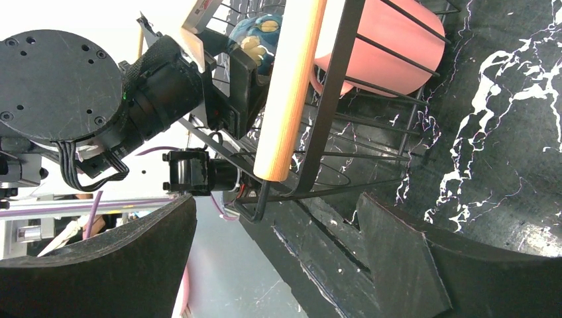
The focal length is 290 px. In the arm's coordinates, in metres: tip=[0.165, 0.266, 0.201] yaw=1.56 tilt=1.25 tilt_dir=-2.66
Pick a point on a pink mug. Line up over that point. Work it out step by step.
Pink mug: pixel (375, 67)
Where the gripper would land: (447, 195)
Gap right in the picture: about -0.003 m
Gap up in the picture: about 0.097 m
Picture right, in the arm's axes = (cos(yaw), sin(yaw)) = (cos(1.56), sin(1.56)) = (0.011, 1.000)
Picture up, in the arm's axes = (-sin(yaw), cos(yaw)) = (-1.000, 0.011)
Move = gap right * picture right + gap up * picture up = -0.003 * (0.011, 1.000) + 0.097 * (-1.000, 0.011) = (-0.097, -0.002) m
Target = tip + move = (0.165, 0.266) + (-0.097, -0.002) = (0.068, 0.264) m
Distance to move = sqrt((-0.097)^2 + (-0.002)^2) = 0.097 m
Lined up to begin with (within 0.02 m)? 0.097 >= 0.02, so no
